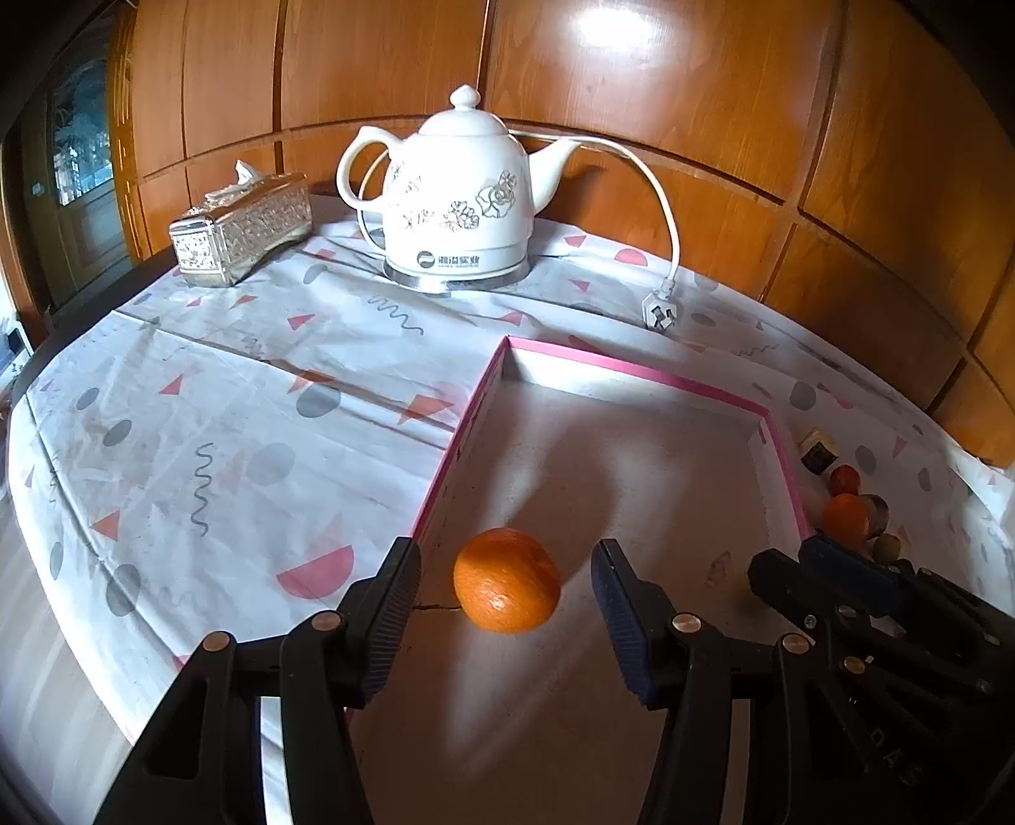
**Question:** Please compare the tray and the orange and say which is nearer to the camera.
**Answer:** orange

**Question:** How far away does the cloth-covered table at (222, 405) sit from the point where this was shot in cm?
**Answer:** 21.7

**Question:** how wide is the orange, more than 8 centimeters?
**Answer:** no

